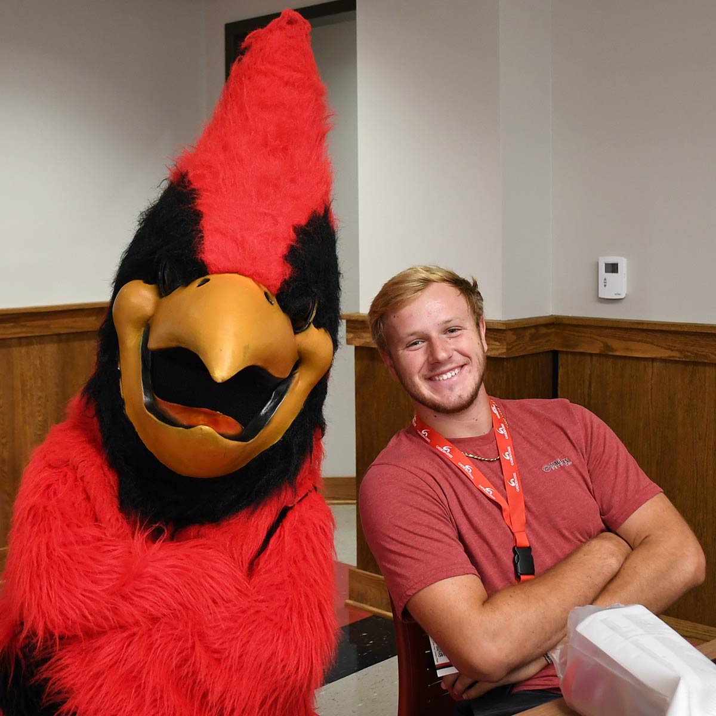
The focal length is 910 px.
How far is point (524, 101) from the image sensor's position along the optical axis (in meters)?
2.84

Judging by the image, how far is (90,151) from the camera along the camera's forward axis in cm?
376

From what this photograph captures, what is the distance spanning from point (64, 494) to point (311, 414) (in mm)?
391

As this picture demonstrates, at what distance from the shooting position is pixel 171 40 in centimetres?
400

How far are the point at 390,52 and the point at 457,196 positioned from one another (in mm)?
556

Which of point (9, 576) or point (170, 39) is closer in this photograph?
point (9, 576)

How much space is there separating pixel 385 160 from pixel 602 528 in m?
1.78

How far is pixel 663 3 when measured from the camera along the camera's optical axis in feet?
8.72

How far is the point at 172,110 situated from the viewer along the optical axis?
4.04m

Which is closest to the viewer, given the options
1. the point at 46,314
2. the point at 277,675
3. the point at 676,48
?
the point at 277,675

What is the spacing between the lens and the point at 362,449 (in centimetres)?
323

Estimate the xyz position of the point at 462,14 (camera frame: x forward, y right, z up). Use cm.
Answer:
(282, 32, 106)

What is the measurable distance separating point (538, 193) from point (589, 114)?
0.28 meters

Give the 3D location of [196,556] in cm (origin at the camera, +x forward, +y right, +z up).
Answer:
(131, -23, -28)

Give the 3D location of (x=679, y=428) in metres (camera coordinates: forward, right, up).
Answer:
(2.74, 0.96, -0.21)

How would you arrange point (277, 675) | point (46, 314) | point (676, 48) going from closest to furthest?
point (277, 675)
point (676, 48)
point (46, 314)

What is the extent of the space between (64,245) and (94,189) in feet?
0.90

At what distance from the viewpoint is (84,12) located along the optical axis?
3.70 meters

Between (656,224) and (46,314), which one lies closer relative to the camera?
(656,224)

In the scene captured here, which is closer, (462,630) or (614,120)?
(462,630)

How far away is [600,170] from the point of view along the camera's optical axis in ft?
9.35

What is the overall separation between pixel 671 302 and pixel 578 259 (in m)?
0.35

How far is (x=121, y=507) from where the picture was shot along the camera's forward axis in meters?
1.38
